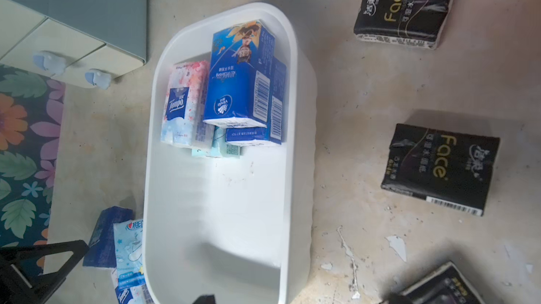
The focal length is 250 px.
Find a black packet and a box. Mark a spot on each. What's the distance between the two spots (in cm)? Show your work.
Black packet: pixel (406, 5), depth: about 17.5 cm
Box: pixel (243, 44), depth: about 19.3 cm
Offset in the image plane: about 12.0 cm
Depth offset = 19.3 - 17.5 = 1.8 cm
Distance = sqrt(offset in the image plane^2 + depth offset^2) = sqrt(12.0^2 + 1.8^2) = 12.1 cm
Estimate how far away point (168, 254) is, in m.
0.249
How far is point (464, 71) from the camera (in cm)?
17.4
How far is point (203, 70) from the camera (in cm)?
21.7
